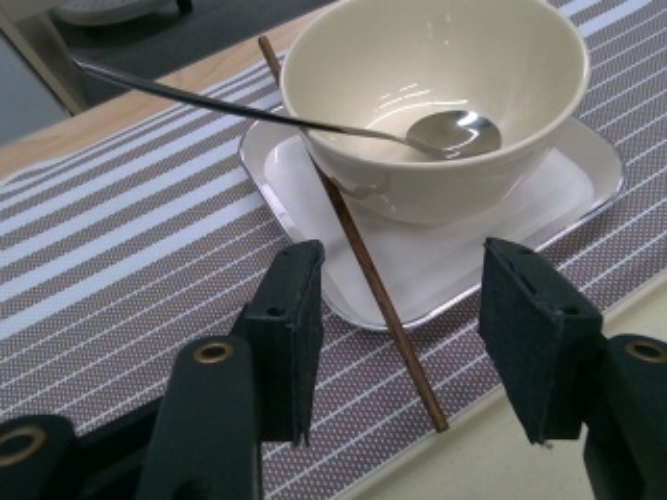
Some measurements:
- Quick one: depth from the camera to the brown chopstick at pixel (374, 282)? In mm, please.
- It's 178 mm away.
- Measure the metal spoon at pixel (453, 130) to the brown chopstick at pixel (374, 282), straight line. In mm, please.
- It comes to 95 mm.
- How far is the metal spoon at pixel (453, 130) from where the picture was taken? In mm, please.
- I'd estimate 222 mm.
